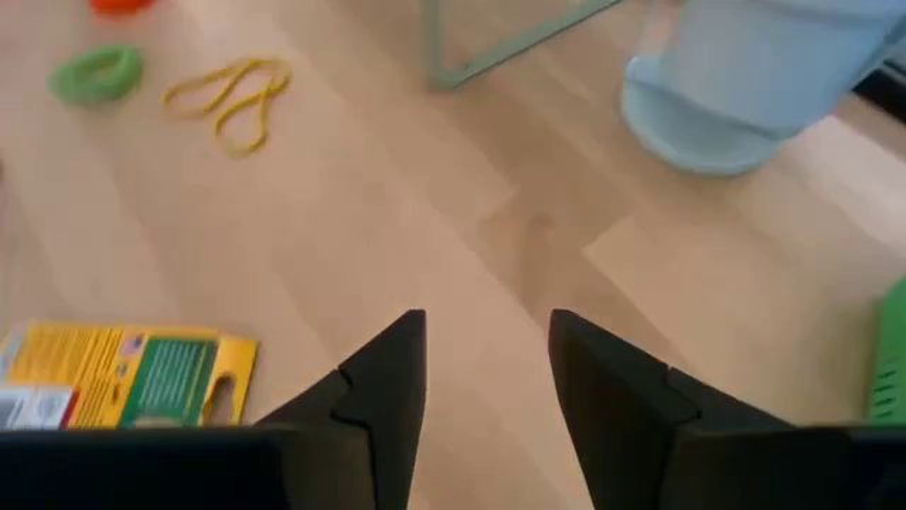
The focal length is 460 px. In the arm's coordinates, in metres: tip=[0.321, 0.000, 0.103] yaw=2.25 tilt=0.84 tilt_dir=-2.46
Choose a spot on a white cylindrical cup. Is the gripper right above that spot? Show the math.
White cylindrical cup: at (772, 71)
Going straight down, the gripper lands at: (474, 411)
Gap right in the image: about 0.137 m
Gap up in the image: about 0.138 m
Image right, in the arm's axes = (cos(yaw), sin(yaw)) = (cos(2.25), sin(2.25)) = (-0.628, 0.778)
Image up, in the arm's axes = (-sin(yaw), cos(yaw)) = (-0.778, -0.628)
Move = gap right * image right + gap up * image up = 0.137 * (-0.628, 0.778) + 0.138 * (-0.778, -0.628) = (-0.193, 0.020) m
Goal = tip + move = (0.321, 0.000) + (-0.193, 0.020) = (0.128, 0.020) m
Length of the move = sqrt((-0.193)^2 + 0.020^2) = 0.194 m
Lined up (within 0.02 m)? 0.194 >= 0.02, so no
